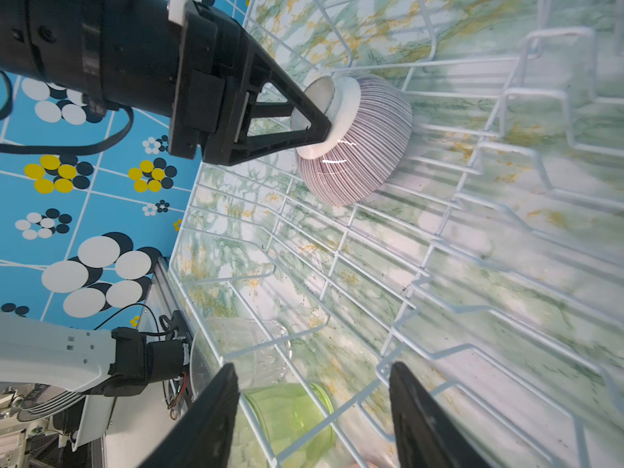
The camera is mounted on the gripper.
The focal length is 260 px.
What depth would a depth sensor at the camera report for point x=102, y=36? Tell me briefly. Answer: 12.3 cm.
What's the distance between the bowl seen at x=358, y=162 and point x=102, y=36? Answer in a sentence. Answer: It comes to 15.7 cm.
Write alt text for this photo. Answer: A black robot gripper holds a striped bowl over a white wire dish rack on a marbled surface.
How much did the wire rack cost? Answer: The photo can't tell.
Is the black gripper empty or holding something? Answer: The black gripper is holding a striped bowl by its rim.
